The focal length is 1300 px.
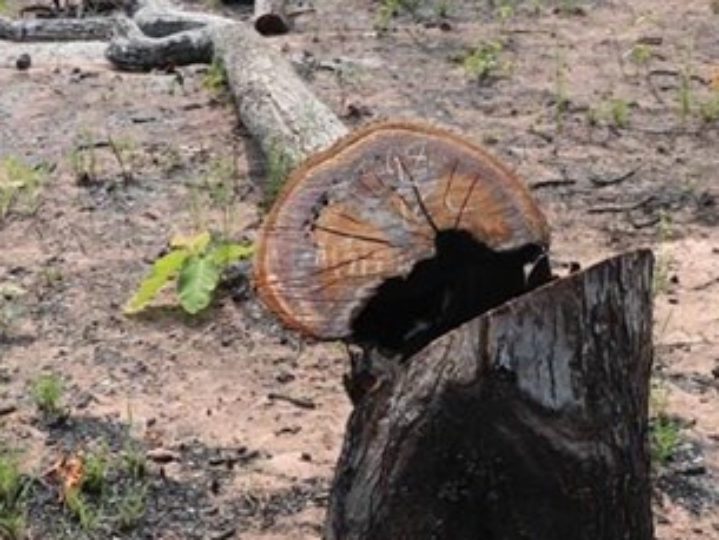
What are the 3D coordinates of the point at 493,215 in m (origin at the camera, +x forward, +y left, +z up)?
(2.30, -0.24, 0.10)

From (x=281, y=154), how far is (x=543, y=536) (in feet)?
10.7

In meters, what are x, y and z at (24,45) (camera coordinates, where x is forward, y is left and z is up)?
(8.70, 2.24, 1.50)

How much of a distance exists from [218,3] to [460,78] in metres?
3.29

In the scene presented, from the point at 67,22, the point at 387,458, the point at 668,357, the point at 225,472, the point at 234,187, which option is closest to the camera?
the point at 387,458

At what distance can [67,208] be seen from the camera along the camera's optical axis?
548cm

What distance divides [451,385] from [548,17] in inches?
300

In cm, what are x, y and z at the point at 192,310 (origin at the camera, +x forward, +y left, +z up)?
(425, 55, -13)

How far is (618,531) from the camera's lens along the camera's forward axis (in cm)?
228

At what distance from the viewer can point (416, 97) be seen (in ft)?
23.6

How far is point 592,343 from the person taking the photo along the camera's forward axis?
217 centimetres

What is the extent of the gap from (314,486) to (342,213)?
1293 millimetres

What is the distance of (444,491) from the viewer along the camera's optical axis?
220 centimetres

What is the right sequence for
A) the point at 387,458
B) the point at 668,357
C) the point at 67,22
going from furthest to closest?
the point at 67,22 → the point at 668,357 → the point at 387,458

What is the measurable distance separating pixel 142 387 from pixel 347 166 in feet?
5.77

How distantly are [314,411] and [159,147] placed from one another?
9.23 feet

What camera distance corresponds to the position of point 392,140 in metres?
2.41

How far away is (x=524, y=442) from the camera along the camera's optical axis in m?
2.15

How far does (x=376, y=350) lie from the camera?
2319 mm

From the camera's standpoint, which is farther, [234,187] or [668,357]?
[234,187]

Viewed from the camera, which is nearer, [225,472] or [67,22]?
[225,472]

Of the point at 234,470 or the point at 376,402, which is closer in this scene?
the point at 376,402

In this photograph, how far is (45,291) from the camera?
464 cm
